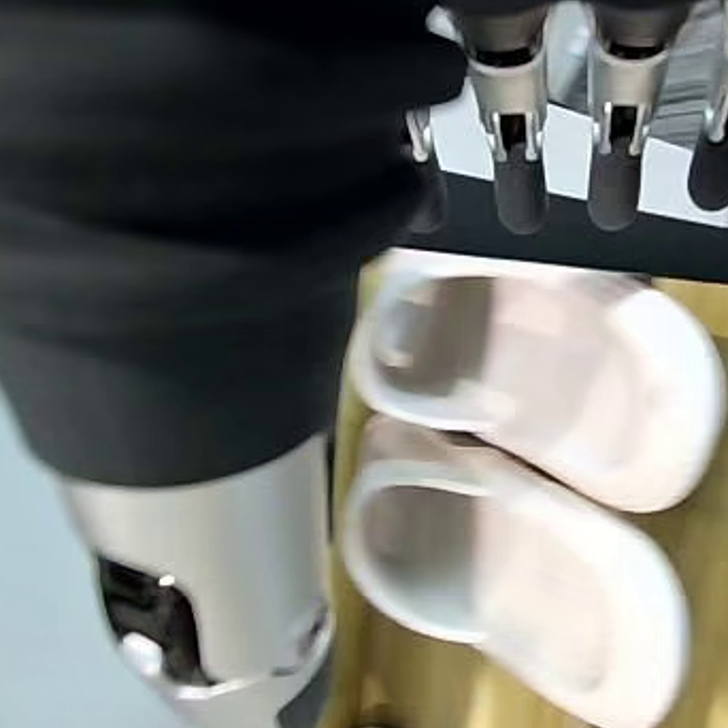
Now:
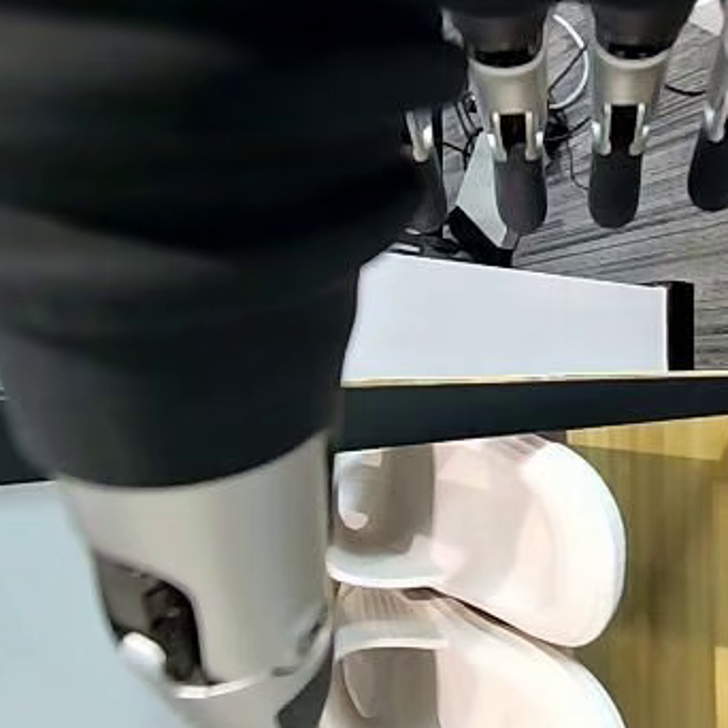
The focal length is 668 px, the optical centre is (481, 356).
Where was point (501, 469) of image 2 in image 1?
[579, 314]
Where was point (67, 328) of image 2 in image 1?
on the gripper
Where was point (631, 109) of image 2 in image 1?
on the gripper
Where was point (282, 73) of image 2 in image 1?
on the gripper
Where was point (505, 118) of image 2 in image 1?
on the gripper
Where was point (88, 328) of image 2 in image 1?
on the gripper
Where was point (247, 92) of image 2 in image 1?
on the gripper
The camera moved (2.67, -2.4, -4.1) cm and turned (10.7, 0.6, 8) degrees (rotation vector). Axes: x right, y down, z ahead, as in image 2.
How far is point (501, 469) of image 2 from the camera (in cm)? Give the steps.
In image 1: (579, 314)
Lens distortion: small
Corrected for the turn = (579, 314) rotated by (-10.7, -0.6, -8) degrees = (574, 426)
Disparity in x = 574 − 501 = 73 px
Pixels from centre = 574 − 481 = 93 px
Depth = (focal length × move right − pixels from centre × move ahead) ÷ disparity = (668 × 2.67 − 93 × (-4.1)) ÷ 73 = (1783.56 − (-381.3)) ÷ 73 = 2164.86 ÷ 73 = 29.7 cm
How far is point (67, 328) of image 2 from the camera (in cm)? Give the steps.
In image 1: it moves with the camera, so can't triangulate
Depth by eye ≈ 4.7 cm
